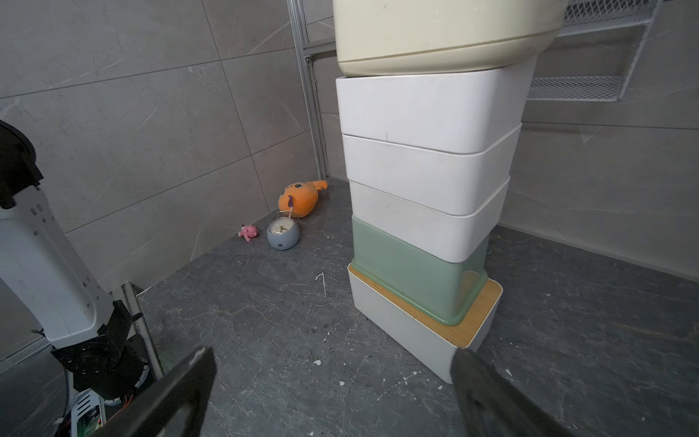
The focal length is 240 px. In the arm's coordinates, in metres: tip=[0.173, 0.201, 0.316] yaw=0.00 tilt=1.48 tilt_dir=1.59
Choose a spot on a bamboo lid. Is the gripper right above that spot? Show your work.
Bamboo lid: at (477, 318)
Spot straight below the gripper: below the picture
Offset right in the picture: about 0.160 m
Offset up in the picture: about 0.162 m
Picture right, in the arm's axes = (cos(yaw), sin(yaw)) = (cos(0.00), sin(0.00)) = (1.000, 0.000)
Picture up, in the arm's axes = (-sin(yaw), cos(yaw)) = (0.000, 1.000)
Move = offset right * picture right + offset up * picture up = 0.160 * (1.000, 0.000) + 0.162 * (0.000, 1.000) = (0.160, 0.162) m
Target = tip + move = (0.173, 0.201) + (0.160, 0.162) = (0.333, 0.363) m
Distance to move = sqrt(0.160^2 + 0.162^2) = 0.228 m
Lined up (within 0.02 m)? 0.228 >= 0.02, so no
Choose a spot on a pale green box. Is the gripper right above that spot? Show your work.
Pale green box: at (412, 279)
Spot straight below the gripper: below the picture
Offset right in the picture: about 0.080 m
Offset up in the picture: about 0.194 m
Picture right, in the arm's axes = (cos(yaw), sin(yaw)) = (cos(0.00), sin(0.00)) = (1.000, 0.000)
Picture up, in the arm's axes = (-sin(yaw), cos(yaw)) = (0.000, 1.000)
Move = offset right * picture right + offset up * picture up = 0.080 * (1.000, 0.000) + 0.194 * (0.000, 1.000) = (0.080, 0.194) m
Target = tip + move = (0.173, 0.201) + (0.080, 0.194) = (0.253, 0.395) m
Distance to move = sqrt(0.080^2 + 0.194^2) = 0.210 m
Lined up (within 0.02 m)? 0.210 >= 0.02, so no
